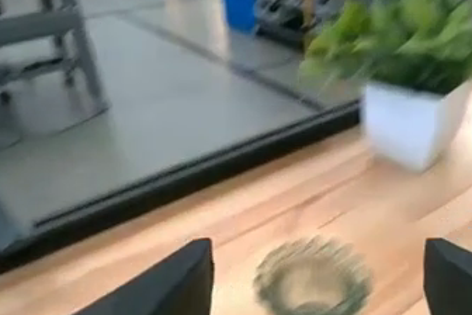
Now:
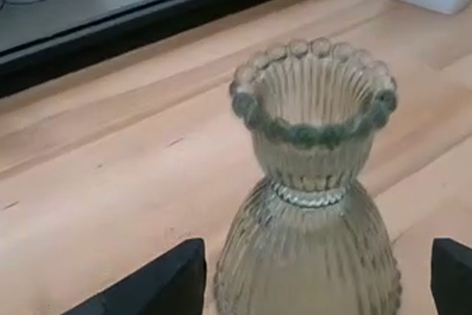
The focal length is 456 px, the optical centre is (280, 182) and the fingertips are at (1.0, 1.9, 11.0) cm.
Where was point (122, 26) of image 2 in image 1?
[150, 191]
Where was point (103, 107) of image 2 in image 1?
[134, 262]
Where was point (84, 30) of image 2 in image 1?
[120, 195]
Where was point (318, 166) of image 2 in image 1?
out of view
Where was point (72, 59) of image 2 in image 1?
[107, 219]
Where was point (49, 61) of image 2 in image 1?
[90, 222]
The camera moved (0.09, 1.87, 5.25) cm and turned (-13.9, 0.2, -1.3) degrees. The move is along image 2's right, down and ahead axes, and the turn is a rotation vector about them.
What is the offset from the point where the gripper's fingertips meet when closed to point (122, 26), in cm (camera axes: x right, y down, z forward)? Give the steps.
Match in image 1: (150, 191)
Lens distortion: small
With the camera's turn undone = (150, 191) rotated by (13.9, -0.2, 1.3) degrees = (146, 76)
Shift in y = 76 - 26 = 50 px
Pixels from centre = 76 - 182 = -106 px
Depth = (focal length * move down - pixels from centre * move ahead) / shift = (456 * 1.87 - (-106) * 5.25) / 50 = (852.72 - (-556.5)) / 50 = 1409.22 / 50 = 28.2 cm
Right of the camera = (x - centre x) * depth / focal length = (122 - 280) * 28.2 / 456 = -9.8 cm
Down from the camera = (y - centre y) * depth / focal length = (26 - 182) * 28.2 / 456 = -9.6 cm
From the fingertips = (right, down, depth) - fingertips = (-9.8, -9.6, 28.2) - (1.0, 1.9, 11.0) = (-10.8, -11.5, 17.2) cm
Between the fingers? no
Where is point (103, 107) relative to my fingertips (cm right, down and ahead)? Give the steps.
Match in image 1: (134, 262)
Lens distortion: small
With the camera's turn undone = (134, 262) rotated by (13.9, -0.2, 1.3) degrees = (133, 147)
Shift in y = 147 - 107 = 40 px
Pixels from centre = 147 - 182 = -35 px
Depth = (focal length * move down - pixels from centre * move ahead) / shift = (456 * 1.87 - (-35) * 5.25) / 40 = (852.72 - (-183.75)) / 40 = 1036.47 / 40 = 25.9 cm
Right of the camera = (x - centre x) * depth / focal length = (103 - 280) * 25.9 / 456 = -10.1 cm
Down from the camera = (y - centre y) * depth / focal length = (107 - 182) * 25.9 / 456 = -4.3 cm
From the fingertips = (right, down, depth) - fingertips = (-10.1, -4.3, 25.9) - (1.0, 1.9, 11.0) = (-11.1, -6.2, 14.9) cm
Between the fingers? no
